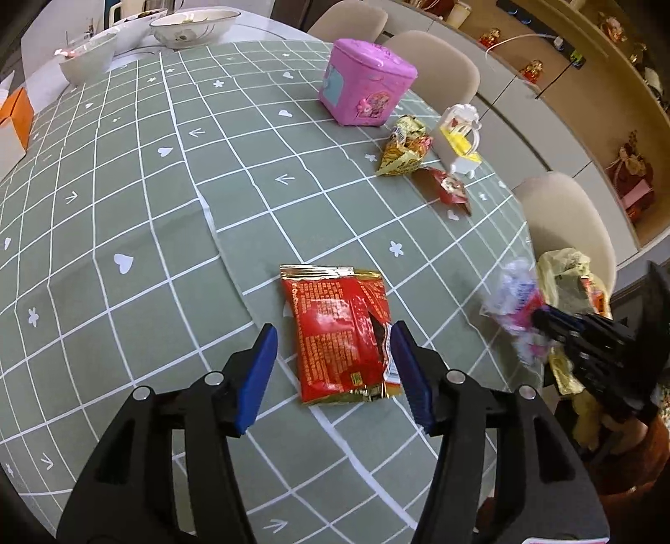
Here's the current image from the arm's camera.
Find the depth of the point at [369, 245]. 7.8 inches.
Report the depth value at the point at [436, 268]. Maybe 8.3 inches.
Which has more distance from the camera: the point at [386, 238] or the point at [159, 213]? Probably the point at [386, 238].
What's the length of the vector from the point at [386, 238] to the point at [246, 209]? It's about 4.4 inches.
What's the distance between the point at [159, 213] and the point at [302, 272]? Approximately 4.4 inches.
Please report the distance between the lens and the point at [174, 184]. About 6.4 inches.
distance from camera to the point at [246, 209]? About 6.9 inches from the camera.
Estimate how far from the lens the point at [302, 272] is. Close to 6.2 inches.
